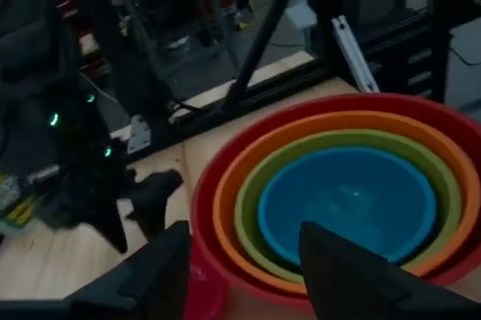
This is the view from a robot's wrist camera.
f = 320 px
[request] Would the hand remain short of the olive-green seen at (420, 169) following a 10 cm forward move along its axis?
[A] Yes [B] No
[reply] A
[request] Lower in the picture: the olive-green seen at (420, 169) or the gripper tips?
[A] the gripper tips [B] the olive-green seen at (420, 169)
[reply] A
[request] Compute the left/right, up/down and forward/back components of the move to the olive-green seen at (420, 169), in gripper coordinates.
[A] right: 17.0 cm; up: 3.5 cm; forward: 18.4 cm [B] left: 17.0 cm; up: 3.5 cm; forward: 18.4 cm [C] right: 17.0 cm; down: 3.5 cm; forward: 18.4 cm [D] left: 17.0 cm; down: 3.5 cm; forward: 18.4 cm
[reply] C
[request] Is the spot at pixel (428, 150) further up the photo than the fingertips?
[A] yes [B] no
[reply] A
